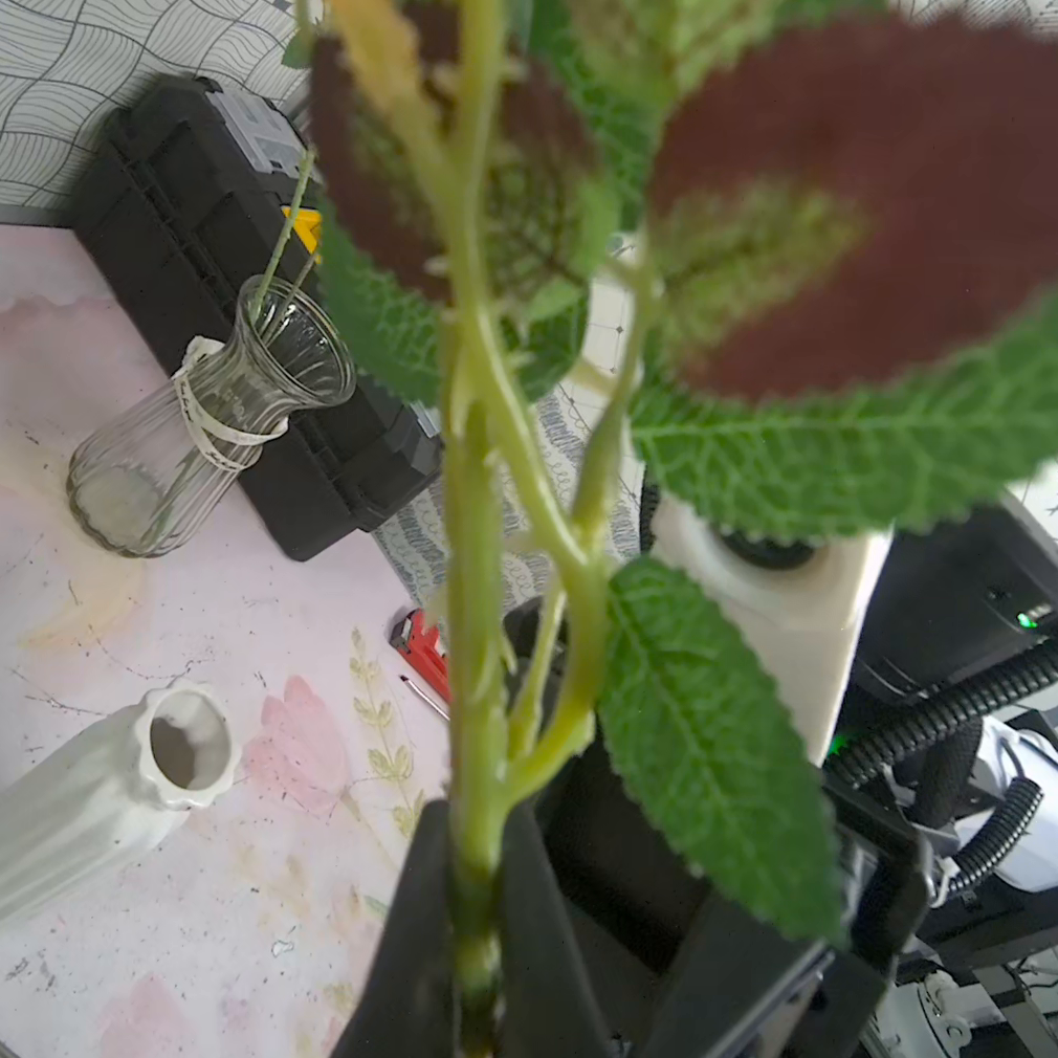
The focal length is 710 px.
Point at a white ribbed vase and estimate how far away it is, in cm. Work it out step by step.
Pixel: (149, 764)
Opposite edges: (42, 764), (116, 868)
Span in pixels = √((116 - 42)² + (868 - 764)²) = 128 px
Physical span ≈ 5.3 cm
Distance from the camera = focal length · physical span / span in pixels = 710 · 5.3 / 128 = 29.4 cm
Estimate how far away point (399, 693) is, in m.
0.700
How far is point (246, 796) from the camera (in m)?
0.512
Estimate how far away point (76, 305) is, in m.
0.630
